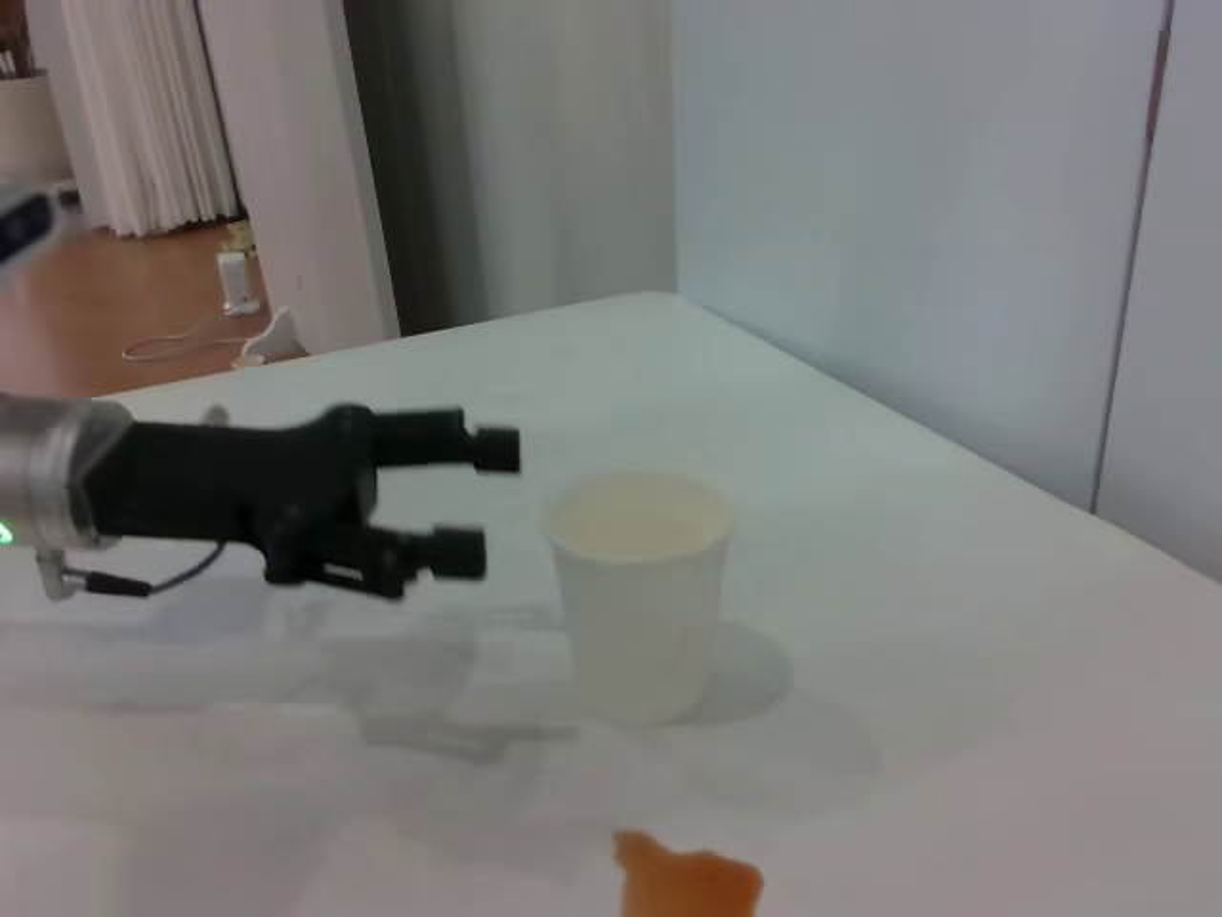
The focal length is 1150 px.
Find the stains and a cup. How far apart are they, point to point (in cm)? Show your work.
Stains: at (690, 883), depth ~ 38.0 cm
Cup: at (638, 595), depth ~ 41.3 cm
Difference across the image ~ 9.1 cm
Depth difference = 41.3 - 38.0 = 3.3 cm
Distance = sqrt(difference across the image**2 + depth difference**2) = sqrt(9.1**2 + 3.3**2) = 9.7 cm
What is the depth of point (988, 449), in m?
0.667
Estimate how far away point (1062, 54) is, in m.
0.555
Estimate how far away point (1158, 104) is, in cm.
51.4
